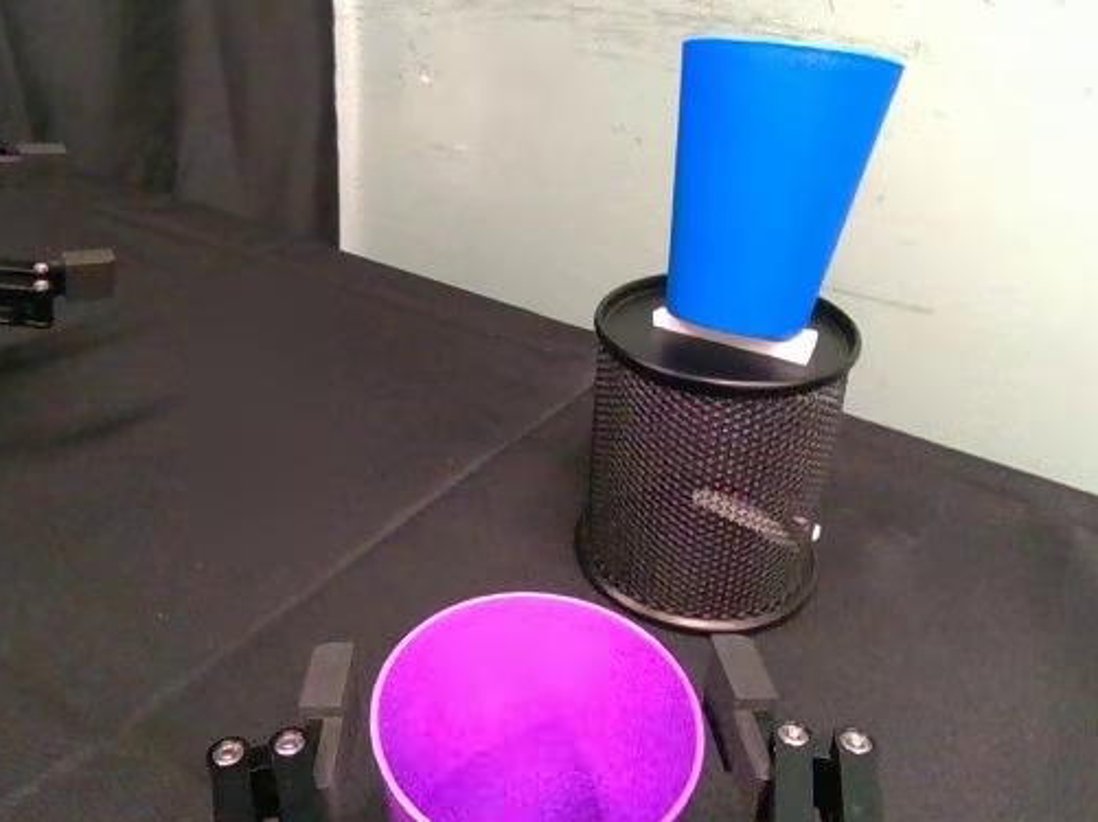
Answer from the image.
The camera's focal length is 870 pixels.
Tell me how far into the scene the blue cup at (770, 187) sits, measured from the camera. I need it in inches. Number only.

9

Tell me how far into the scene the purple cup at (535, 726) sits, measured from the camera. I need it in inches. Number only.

7

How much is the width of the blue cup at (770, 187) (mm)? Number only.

51

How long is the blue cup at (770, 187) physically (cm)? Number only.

9

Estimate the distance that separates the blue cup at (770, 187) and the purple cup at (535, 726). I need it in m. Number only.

0.16

